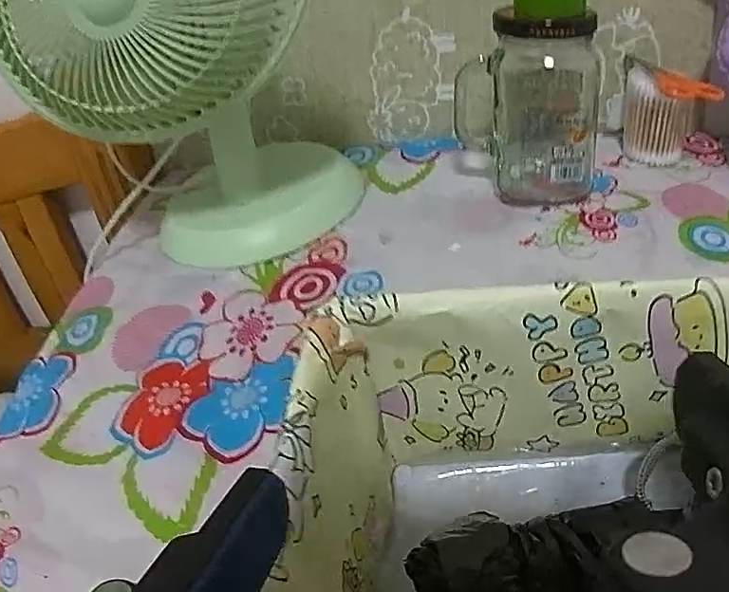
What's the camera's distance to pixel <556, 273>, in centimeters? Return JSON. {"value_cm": 34.6}
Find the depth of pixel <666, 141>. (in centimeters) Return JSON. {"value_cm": 42.3}
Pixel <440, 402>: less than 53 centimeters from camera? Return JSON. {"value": true}
